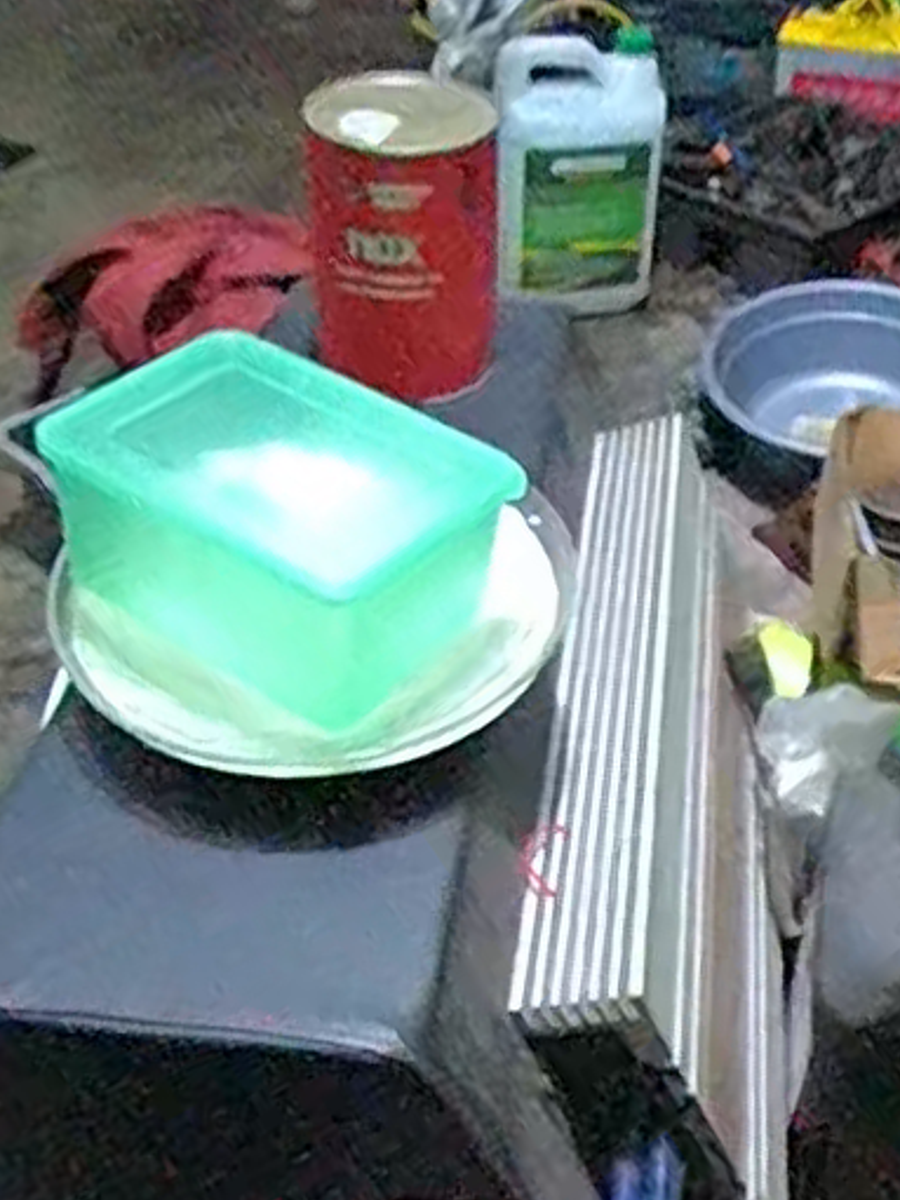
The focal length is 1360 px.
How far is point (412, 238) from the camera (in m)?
0.678
